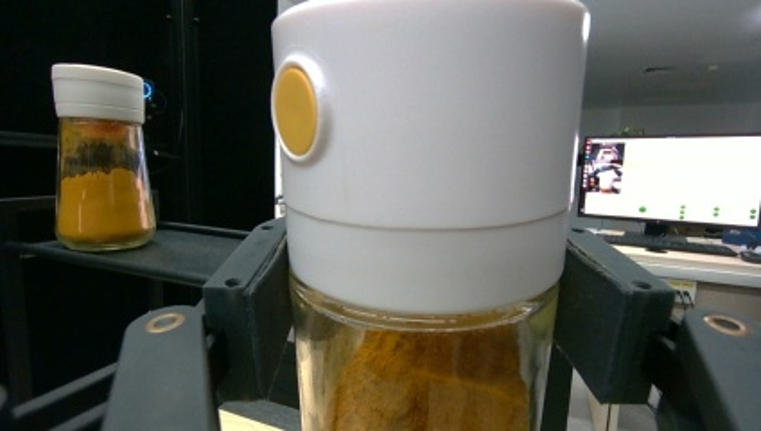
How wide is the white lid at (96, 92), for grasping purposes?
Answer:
~0.036 m.
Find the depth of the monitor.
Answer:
~1.519 m.
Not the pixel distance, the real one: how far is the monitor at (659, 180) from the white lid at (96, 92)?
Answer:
~1.800 m.
